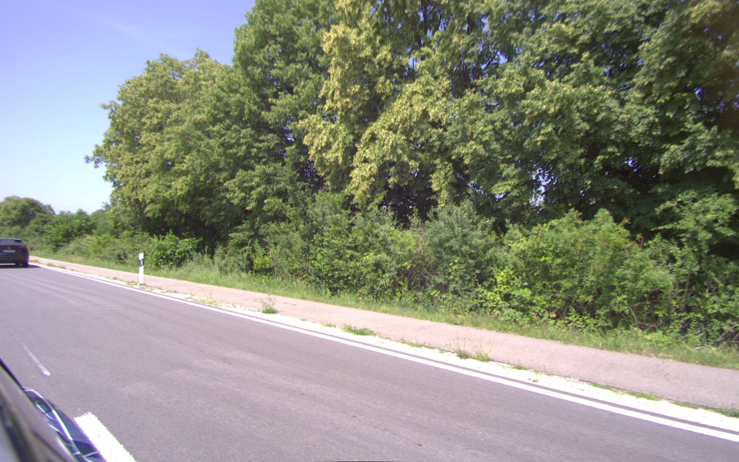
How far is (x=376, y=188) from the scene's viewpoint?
1243 centimetres

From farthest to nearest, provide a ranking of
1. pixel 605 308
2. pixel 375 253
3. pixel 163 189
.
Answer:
pixel 163 189 > pixel 375 253 > pixel 605 308

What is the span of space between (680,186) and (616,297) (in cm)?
262

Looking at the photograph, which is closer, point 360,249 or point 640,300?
point 640,300

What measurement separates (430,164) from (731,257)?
759cm

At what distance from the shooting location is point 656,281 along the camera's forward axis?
23.6 ft

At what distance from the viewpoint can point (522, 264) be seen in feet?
29.1

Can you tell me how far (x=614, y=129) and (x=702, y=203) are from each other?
7.93 feet

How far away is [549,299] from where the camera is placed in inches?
335

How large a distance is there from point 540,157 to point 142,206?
90.6 ft

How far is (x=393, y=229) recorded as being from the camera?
33.4 ft

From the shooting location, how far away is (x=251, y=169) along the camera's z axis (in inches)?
764

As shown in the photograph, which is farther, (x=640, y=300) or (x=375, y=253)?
(x=375, y=253)

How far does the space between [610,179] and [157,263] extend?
23.2 metres

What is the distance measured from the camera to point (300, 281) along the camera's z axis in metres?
14.6

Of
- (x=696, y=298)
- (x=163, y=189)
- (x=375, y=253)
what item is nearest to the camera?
(x=696, y=298)

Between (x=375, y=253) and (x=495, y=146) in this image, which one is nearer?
(x=495, y=146)

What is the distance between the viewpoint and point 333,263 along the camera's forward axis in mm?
12321

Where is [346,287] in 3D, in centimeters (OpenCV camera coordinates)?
(-55, 179, 1236)

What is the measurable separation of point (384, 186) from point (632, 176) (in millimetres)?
6873

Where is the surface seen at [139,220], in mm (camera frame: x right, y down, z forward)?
(-16822, -695, 28857)

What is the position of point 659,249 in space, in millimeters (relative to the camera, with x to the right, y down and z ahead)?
(6028, 395, 7821)

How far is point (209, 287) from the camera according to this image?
15.4 meters
